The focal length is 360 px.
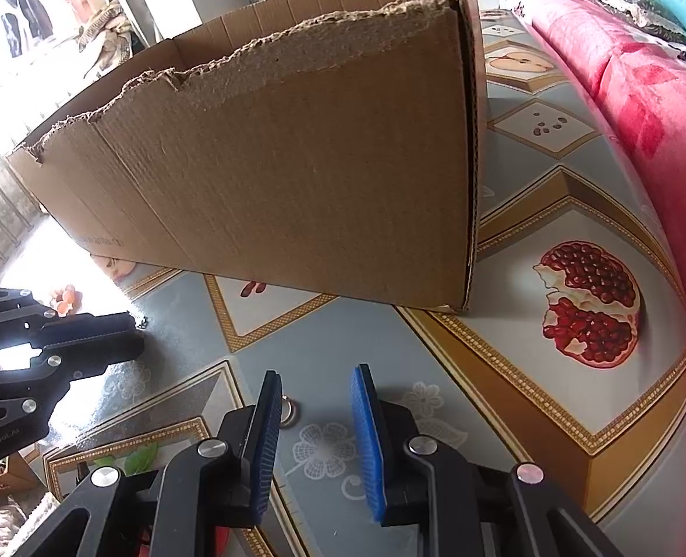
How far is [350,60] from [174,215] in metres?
0.107

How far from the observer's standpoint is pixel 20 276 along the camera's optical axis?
10.49 inches

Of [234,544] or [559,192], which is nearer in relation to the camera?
[234,544]

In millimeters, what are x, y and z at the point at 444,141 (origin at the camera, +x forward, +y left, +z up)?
(81, -25, 34)

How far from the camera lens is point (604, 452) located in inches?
3.32

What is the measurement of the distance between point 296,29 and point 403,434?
0.332 feet

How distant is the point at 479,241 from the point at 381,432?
0.337 feet

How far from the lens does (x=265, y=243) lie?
5.44 inches

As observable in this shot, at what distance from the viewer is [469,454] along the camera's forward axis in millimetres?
99

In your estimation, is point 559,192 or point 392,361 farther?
point 559,192

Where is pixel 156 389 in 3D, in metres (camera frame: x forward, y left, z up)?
(0.141, 0.084, -0.050)

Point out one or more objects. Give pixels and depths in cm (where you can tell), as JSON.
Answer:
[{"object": "box", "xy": [289, 171], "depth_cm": 10.4}, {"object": "small gold ring", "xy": [289, 411]}]

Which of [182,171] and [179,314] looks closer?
[182,171]

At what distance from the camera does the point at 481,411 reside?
0.351 ft

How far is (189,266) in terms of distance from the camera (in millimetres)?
177

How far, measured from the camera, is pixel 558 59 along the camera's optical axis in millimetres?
287

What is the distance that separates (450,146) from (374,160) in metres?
0.021

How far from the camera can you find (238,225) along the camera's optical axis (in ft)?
0.440
